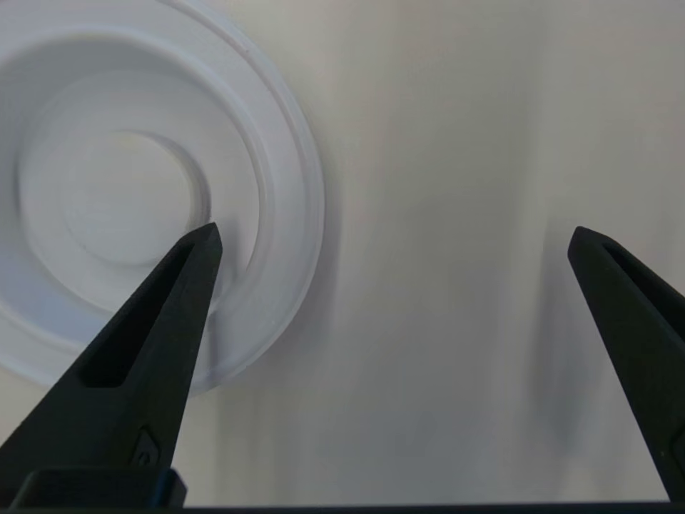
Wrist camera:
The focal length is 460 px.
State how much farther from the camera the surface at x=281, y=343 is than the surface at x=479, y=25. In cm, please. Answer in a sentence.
The surface at x=281, y=343 is more remote from the camera than the surface at x=479, y=25 by 2.5 cm.
